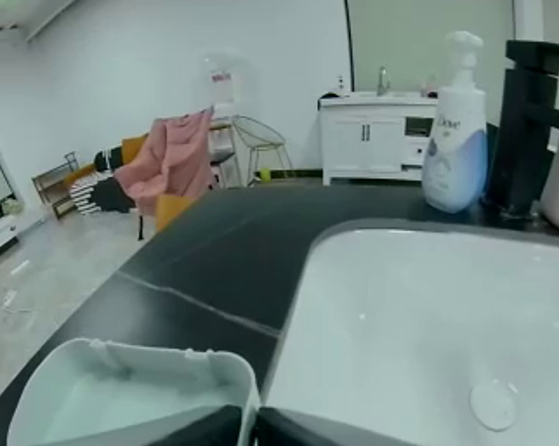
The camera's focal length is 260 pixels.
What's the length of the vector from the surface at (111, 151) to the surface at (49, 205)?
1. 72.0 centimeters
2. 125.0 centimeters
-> 2.
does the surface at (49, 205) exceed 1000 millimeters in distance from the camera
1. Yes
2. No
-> 1.
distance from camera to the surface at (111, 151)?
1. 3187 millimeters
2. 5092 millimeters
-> 1.
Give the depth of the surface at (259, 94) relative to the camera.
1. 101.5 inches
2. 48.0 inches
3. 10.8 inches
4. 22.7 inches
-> 1.
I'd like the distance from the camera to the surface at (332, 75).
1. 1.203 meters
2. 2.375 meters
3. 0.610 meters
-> 2.
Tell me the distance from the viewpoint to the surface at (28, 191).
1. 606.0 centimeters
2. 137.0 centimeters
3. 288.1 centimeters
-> 3.
